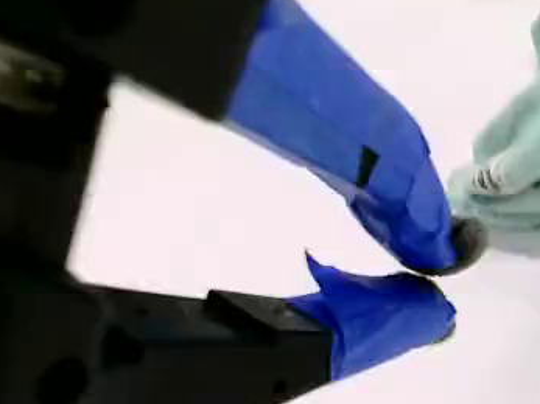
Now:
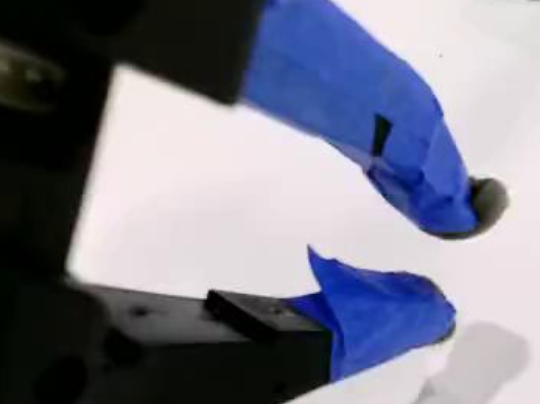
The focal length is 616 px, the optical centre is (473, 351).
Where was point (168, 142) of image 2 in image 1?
out of view
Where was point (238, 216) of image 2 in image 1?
out of view
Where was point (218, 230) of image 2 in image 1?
out of view
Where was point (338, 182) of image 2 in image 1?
out of view
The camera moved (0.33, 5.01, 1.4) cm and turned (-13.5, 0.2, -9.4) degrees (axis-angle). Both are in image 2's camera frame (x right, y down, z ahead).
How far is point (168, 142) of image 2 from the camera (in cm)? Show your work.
Match in image 1: out of view, so can't triangulate
Estimated depth: about 22.1 cm
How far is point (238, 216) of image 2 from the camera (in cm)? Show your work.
Match in image 1: out of view, so can't triangulate
Estimated depth: about 19.3 cm
